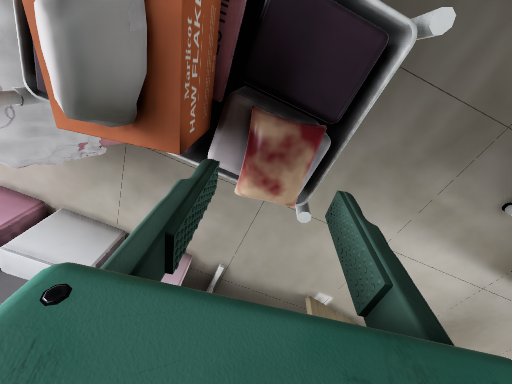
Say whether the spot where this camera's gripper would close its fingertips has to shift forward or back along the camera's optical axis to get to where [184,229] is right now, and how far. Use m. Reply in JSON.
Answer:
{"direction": "back", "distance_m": 0.060}

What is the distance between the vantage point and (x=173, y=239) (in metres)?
0.075

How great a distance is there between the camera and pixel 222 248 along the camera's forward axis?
1215mm

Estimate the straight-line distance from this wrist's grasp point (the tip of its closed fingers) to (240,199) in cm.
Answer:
89.9

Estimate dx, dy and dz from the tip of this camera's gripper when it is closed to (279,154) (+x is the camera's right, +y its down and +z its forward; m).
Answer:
(0.005, -0.024, 0.014)

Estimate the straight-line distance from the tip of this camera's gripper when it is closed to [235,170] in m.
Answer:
0.069

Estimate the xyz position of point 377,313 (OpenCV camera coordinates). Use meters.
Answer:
(0.047, 0.047, 0.082)

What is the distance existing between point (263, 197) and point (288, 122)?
0.212ft

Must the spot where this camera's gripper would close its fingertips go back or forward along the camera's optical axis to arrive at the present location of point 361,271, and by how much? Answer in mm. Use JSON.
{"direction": "back", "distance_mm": 53}

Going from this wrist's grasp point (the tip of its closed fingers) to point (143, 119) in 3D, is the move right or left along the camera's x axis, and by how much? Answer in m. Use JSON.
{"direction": "left", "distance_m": 0.076}

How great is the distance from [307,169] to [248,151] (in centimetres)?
4.9

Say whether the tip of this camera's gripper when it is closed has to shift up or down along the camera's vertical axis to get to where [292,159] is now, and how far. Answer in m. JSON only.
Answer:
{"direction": "up", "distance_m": 0.021}

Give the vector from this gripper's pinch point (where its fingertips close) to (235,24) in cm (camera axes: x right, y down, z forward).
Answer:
(-2.7, -11.1, 0.0)

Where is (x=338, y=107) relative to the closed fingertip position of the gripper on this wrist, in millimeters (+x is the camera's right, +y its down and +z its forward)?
(58, -69, 37)

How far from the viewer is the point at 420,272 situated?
117.6 cm

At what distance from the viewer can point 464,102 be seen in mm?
755

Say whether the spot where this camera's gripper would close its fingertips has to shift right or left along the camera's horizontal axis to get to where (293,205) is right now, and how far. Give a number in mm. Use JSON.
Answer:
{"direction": "right", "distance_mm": 21}

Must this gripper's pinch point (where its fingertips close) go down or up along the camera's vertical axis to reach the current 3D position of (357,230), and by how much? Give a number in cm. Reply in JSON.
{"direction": "down", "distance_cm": 2.2}

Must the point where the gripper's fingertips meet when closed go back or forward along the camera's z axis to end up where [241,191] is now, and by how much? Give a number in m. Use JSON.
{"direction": "forward", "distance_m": 0.040}

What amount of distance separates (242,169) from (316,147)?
2.43 inches
